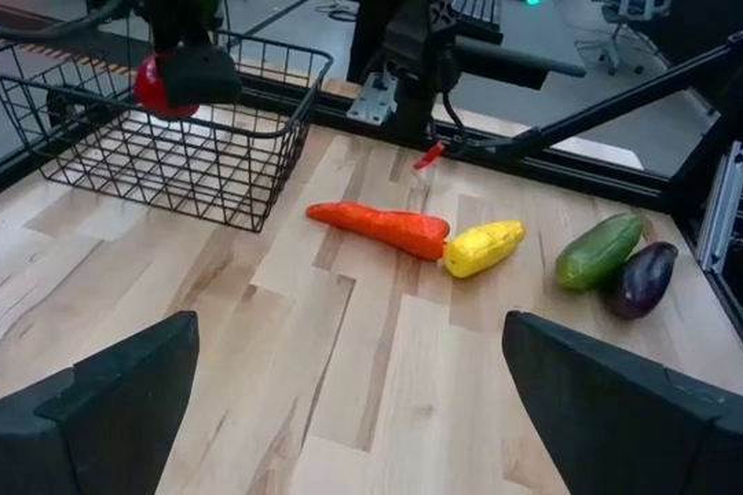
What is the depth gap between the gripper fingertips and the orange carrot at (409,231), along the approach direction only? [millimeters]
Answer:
316 millimeters ahead.
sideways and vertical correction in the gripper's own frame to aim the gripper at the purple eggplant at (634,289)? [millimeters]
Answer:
It's 283 millimeters right and 115 millimeters down.
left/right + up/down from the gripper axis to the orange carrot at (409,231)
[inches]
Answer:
In gripper coordinates, pointing the fingers straight at the orange carrot at (409,231) calls for a shift of 3.2 inches right and 2.9 inches down.
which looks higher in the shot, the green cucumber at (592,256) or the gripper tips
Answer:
In the shot, the green cucumber at (592,256) appears higher than the gripper tips.
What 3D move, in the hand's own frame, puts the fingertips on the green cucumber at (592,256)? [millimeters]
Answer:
It's 256 millimeters right, 94 millimeters down and 302 millimeters forward in the gripper's frame.
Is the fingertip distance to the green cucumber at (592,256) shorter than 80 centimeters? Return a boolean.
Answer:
true
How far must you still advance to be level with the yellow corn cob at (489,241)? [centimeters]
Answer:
Approximately 30.4 centimeters.
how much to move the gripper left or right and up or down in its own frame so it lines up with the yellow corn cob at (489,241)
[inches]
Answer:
Go 6.1 inches right and 3.1 inches down.
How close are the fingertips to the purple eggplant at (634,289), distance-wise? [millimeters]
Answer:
409 millimeters from the fingertips.
